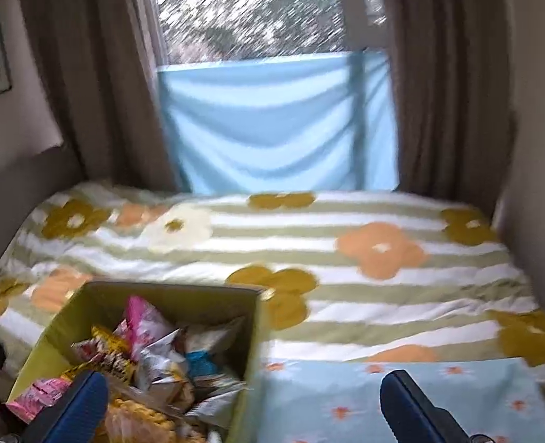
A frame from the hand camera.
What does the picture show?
An open box of shiny wrapped packets sits in front of a striped, flower-patterned cover, with a window and dark curtains behind.
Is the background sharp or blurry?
Slightly blurry
Assess if the blue sheet at (273, 126) is at a larger distance from the camera than the striped quilt at (347, 258). Yes or no?
Yes
Can you tell me which is farther away, the box at (246, 397) or point (128, 95)?
Point (128, 95)
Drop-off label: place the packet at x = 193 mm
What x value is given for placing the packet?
193 mm
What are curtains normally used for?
Blocking light and giving privacy
